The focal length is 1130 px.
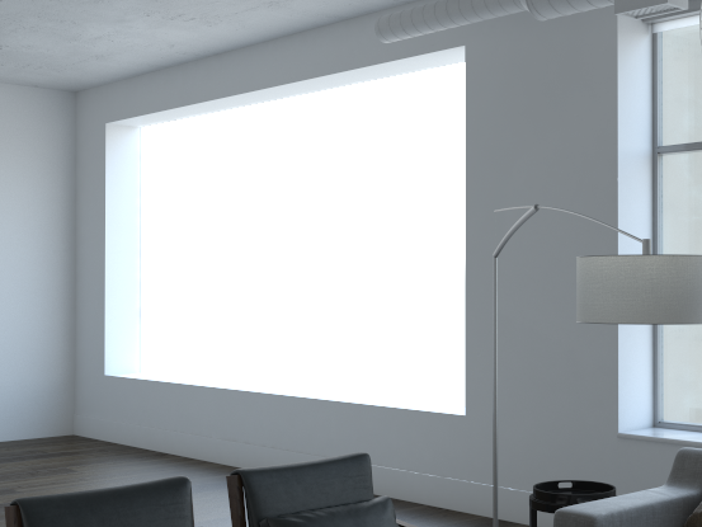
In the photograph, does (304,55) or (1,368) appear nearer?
(304,55)

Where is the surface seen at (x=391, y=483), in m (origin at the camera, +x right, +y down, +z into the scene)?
(0.27, 1.44, 7.36)

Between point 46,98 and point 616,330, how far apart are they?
21.8ft

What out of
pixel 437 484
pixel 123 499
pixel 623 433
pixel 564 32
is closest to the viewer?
pixel 123 499

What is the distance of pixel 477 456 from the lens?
678 centimetres

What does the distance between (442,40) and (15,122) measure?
4996 millimetres

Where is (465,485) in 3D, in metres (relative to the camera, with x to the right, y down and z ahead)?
(0.70, 1.36, 6.84)

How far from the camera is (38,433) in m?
10.6

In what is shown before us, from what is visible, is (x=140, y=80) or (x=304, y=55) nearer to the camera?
(x=304, y=55)

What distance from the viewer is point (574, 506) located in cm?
425

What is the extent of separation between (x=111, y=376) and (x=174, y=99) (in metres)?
2.59

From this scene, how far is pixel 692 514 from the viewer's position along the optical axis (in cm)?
437

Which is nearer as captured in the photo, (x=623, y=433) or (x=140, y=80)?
(x=623, y=433)

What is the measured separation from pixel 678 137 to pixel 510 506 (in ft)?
36.1

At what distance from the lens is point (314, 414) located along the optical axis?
26.4 feet

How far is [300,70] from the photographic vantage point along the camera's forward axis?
324 inches

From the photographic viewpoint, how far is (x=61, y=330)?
424 inches

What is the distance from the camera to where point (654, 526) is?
14.1ft

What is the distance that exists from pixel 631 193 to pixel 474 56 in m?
1.41

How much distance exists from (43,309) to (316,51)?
4144mm

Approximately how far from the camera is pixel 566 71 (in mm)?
6292

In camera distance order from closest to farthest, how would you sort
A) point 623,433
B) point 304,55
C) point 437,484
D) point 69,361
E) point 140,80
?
point 623,433, point 437,484, point 304,55, point 140,80, point 69,361

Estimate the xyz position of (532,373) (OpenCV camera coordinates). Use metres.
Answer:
(1.05, 0.64, 6.45)
